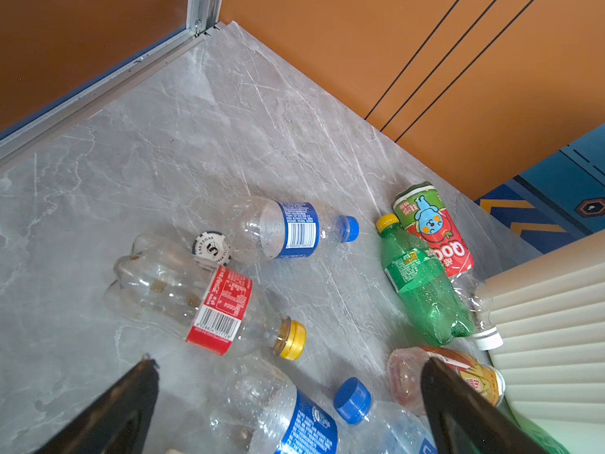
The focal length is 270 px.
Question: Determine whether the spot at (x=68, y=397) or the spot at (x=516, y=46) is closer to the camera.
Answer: The spot at (x=68, y=397).

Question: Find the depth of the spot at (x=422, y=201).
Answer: 38 cm.

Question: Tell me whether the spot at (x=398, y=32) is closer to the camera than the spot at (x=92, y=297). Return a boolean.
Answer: False

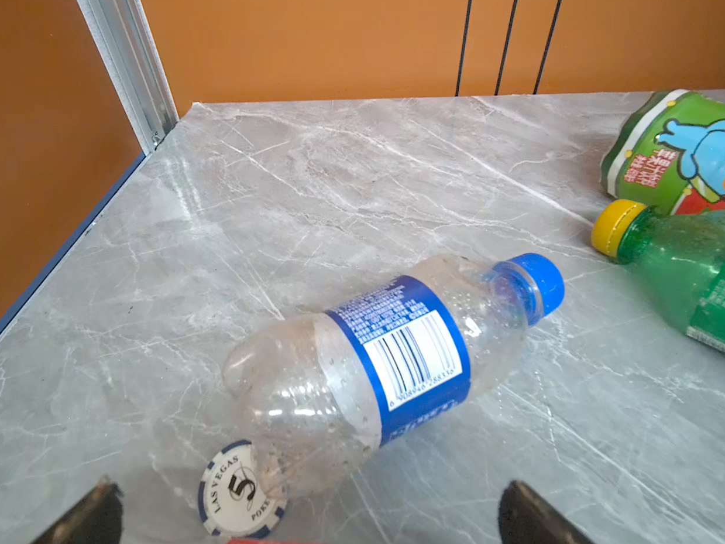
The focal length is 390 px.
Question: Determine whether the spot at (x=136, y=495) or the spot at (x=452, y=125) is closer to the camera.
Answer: The spot at (x=136, y=495).

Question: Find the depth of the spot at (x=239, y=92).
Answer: 43 cm.

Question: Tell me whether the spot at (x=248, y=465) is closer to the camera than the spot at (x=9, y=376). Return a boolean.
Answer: True

